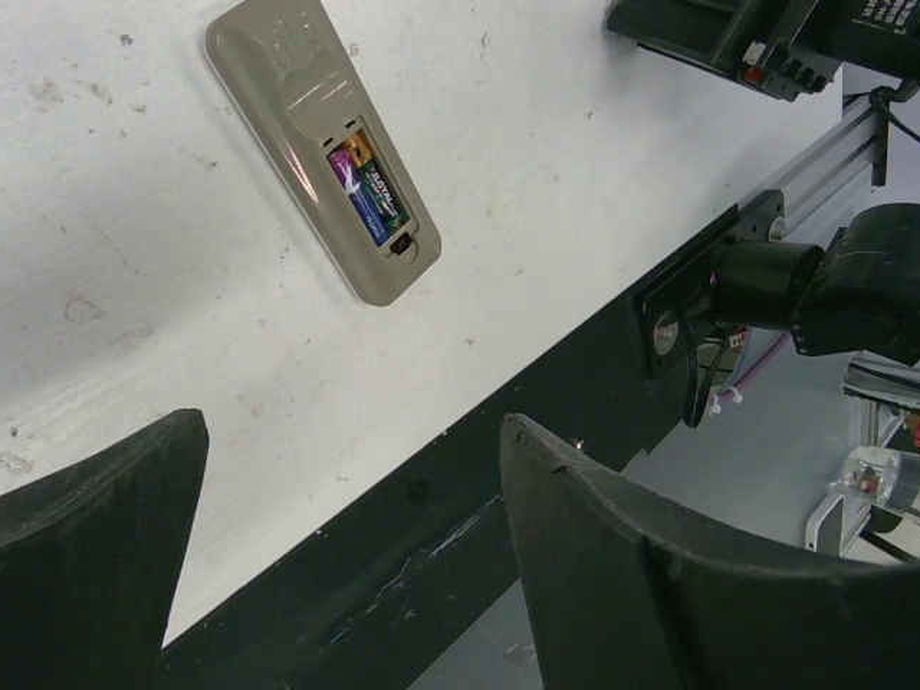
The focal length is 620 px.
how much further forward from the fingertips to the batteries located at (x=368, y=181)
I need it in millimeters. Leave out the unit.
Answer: 137
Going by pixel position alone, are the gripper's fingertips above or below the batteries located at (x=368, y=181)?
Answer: Below.
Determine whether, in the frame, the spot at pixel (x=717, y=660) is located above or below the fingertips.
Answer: Below.
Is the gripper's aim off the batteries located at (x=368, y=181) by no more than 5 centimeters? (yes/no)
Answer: Yes.
